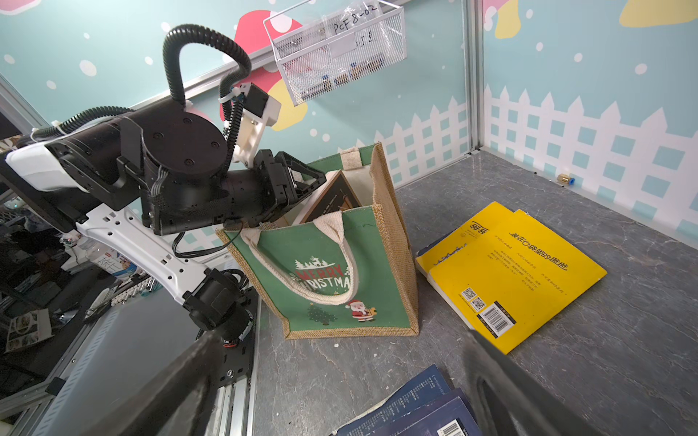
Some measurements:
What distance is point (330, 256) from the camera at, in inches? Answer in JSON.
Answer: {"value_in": 13.4}
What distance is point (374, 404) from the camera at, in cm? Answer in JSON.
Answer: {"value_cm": 34.4}
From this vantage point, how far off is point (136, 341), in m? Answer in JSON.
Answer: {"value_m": 0.596}
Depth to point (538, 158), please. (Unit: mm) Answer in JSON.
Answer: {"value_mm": 605}
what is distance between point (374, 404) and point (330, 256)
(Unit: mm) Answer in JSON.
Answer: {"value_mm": 206}
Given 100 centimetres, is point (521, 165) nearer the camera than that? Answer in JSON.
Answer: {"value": true}
